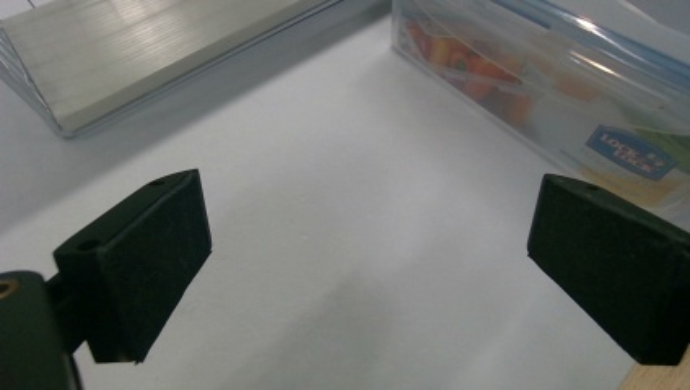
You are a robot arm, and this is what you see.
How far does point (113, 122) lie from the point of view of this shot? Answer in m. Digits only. 0.21
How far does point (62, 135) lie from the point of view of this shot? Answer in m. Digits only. 0.20
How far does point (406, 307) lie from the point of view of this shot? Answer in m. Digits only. 0.14
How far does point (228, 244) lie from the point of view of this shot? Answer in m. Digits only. 0.16
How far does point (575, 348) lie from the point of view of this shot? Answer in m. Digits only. 0.13
